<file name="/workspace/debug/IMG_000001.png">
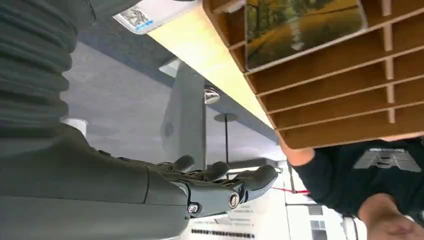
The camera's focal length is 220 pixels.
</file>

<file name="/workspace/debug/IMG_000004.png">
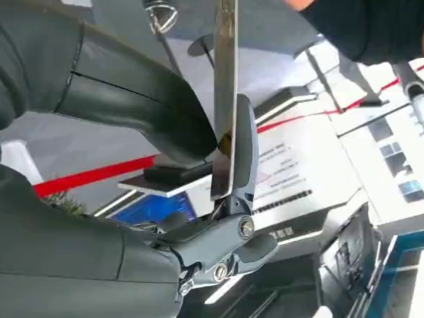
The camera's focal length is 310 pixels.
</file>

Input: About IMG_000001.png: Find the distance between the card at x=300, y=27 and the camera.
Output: around 10.4 centimeters
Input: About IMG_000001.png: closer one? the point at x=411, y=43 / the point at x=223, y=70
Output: the point at x=411, y=43
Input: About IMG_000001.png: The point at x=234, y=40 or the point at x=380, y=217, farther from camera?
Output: the point at x=380, y=217
